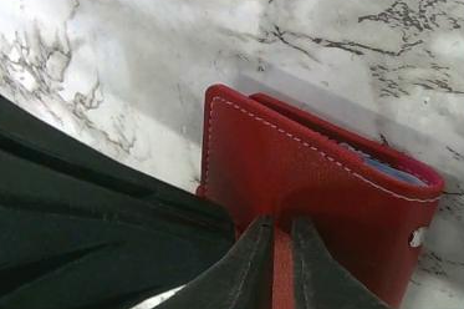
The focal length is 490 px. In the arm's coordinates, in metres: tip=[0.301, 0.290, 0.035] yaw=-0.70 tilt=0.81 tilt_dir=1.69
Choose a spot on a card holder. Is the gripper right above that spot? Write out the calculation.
Card holder: at (324, 186)
Where the gripper would land: (290, 224)
Offset right in the image: about 0.013 m
Offset up in the image: about 0.017 m
Image right, in the arm's axes = (cos(yaw), sin(yaw)) = (cos(-0.70), sin(-0.70)) = (0.765, -0.644)
Image up, in the arm's axes = (-sin(yaw), cos(yaw)) = (0.644, 0.765)
Move = offset right * image right + offset up * image up = 0.013 * (0.765, -0.644) + 0.017 * (0.644, 0.765) = (0.021, 0.005) m
Target = tip + move = (0.301, 0.290) + (0.021, 0.005) = (0.322, 0.295) m
Distance to move = sqrt(0.021^2 + 0.005^2) = 0.022 m
Lined up (within 0.02 m)? 0.022 >= 0.02, so no
